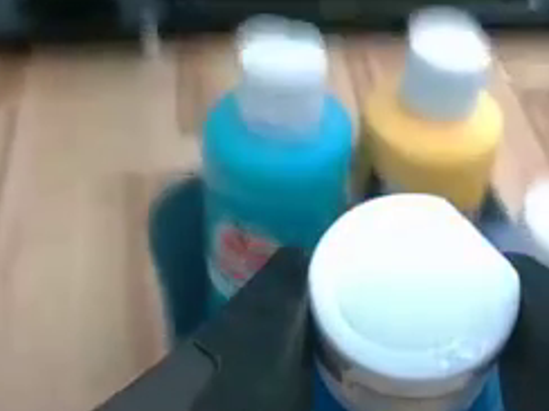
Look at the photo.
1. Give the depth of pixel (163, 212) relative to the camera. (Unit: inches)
11.6 inches
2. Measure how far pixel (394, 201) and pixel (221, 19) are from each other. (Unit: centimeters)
43.5 centimeters
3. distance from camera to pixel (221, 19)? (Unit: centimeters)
50.9 centimeters
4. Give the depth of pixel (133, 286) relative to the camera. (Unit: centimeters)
36.4 centimeters
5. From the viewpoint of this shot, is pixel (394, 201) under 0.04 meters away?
no
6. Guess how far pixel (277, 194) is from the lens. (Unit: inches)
9.1 inches
